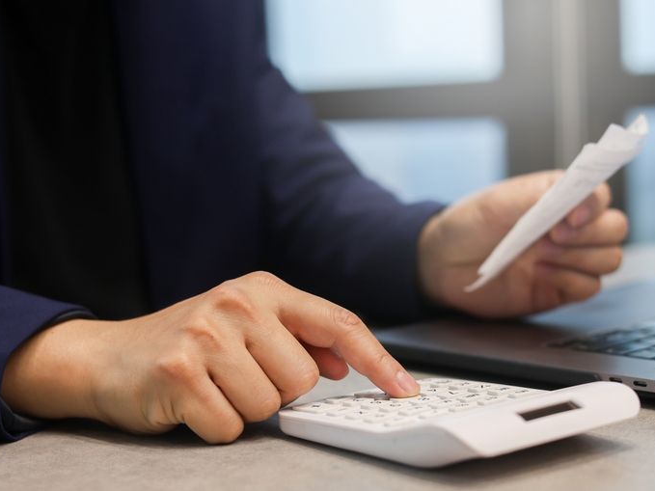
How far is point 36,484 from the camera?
43 cm

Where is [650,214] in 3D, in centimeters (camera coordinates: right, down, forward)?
(109, -10, 274)

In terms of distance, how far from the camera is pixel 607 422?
432 mm

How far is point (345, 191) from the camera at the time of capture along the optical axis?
1044mm

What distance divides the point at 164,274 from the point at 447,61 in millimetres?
1752

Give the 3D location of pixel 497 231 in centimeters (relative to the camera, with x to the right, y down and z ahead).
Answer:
(17, -1, 81)

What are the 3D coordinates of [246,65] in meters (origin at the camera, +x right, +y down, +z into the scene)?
(-0.10, -0.22, 1.03)

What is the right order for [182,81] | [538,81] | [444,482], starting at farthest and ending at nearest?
1. [538,81]
2. [182,81]
3. [444,482]

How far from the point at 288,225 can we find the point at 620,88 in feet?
5.45

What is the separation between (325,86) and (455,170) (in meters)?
0.55

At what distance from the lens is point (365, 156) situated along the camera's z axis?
2.57 m

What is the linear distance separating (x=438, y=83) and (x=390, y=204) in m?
1.51

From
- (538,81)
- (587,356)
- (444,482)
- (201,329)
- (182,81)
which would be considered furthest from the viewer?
(538,81)

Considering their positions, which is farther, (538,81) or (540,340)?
(538,81)

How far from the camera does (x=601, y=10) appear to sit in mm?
2359

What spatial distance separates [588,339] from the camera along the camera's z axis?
653 millimetres

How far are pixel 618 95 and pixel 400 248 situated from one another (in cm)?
174

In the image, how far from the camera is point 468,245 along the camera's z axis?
0.83 m

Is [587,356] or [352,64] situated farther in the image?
[352,64]

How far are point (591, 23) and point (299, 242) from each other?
1650 mm

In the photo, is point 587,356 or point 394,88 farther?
point 394,88

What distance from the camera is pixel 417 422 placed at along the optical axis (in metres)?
0.41

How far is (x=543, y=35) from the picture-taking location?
2363 millimetres
